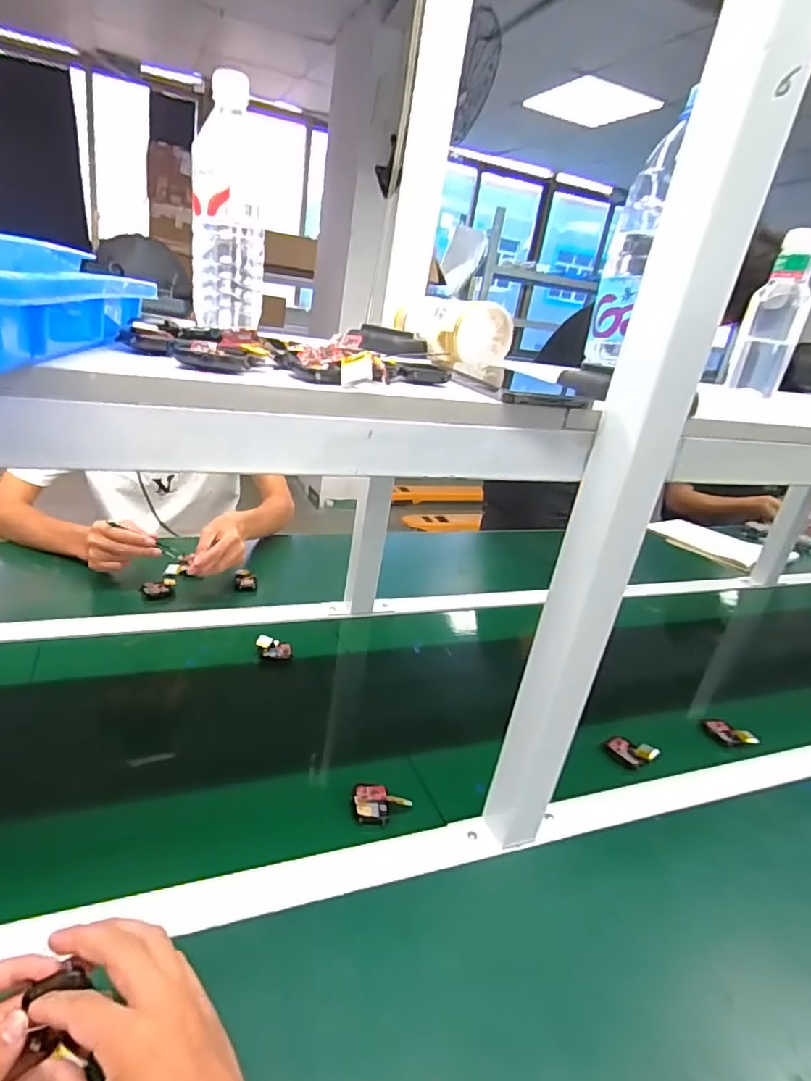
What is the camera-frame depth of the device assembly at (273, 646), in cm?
80.4
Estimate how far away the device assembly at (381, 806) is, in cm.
58.1
